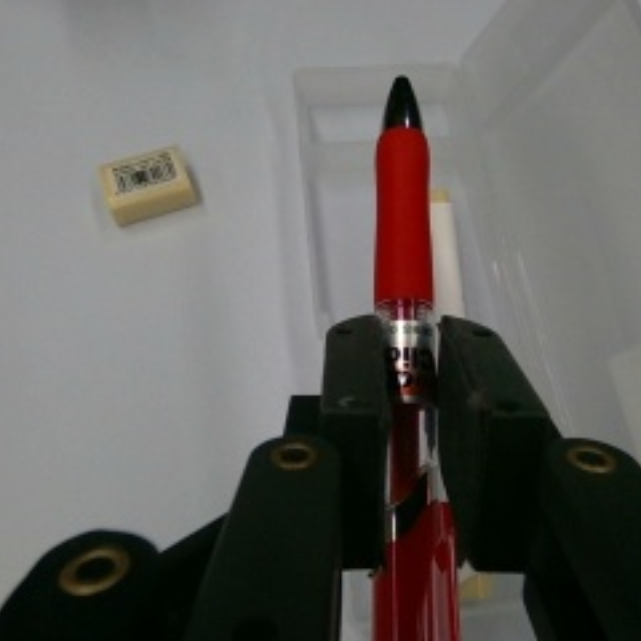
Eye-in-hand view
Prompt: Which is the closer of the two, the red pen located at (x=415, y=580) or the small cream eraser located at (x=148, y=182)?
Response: red pen

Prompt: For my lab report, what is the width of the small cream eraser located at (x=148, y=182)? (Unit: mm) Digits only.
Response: 33

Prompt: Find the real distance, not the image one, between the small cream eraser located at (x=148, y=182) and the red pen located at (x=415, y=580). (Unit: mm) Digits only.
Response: 189

